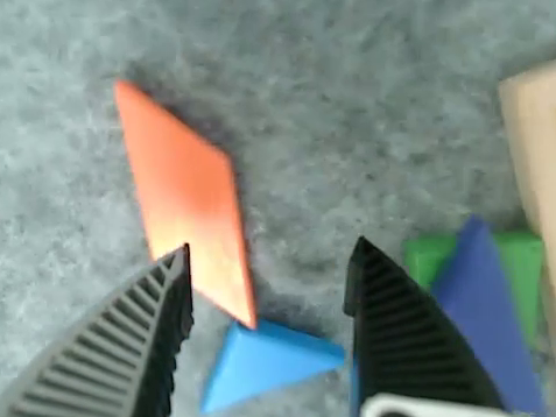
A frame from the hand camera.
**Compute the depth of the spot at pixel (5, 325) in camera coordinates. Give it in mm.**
150

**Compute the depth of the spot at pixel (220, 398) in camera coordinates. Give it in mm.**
158

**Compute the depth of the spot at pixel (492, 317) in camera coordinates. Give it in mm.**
143

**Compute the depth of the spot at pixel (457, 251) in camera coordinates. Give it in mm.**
144

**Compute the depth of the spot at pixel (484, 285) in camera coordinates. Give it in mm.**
141

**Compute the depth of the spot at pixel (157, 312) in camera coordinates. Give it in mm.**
99

